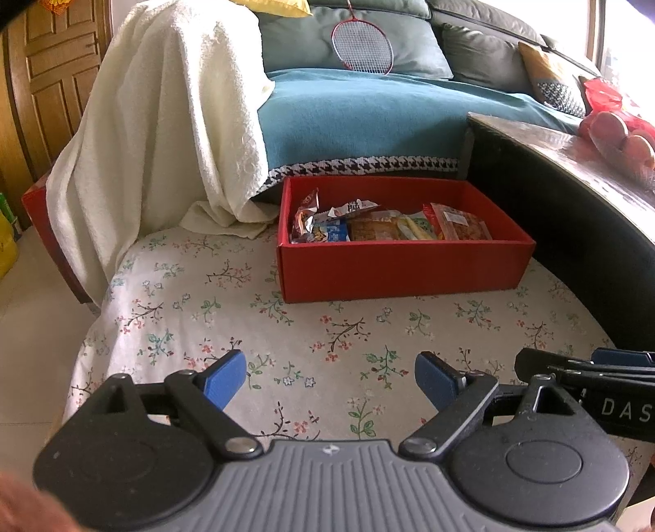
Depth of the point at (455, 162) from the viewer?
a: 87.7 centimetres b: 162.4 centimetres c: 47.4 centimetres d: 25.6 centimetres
c
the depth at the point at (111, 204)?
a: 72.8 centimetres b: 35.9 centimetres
b
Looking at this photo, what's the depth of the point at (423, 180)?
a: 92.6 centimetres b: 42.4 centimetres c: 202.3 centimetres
b
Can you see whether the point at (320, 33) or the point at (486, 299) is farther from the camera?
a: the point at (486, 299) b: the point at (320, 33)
b
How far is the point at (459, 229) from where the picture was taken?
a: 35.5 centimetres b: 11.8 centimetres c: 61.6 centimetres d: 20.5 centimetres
a
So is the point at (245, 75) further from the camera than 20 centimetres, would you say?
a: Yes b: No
a
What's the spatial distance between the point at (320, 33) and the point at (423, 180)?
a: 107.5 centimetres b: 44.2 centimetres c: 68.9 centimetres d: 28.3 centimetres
c
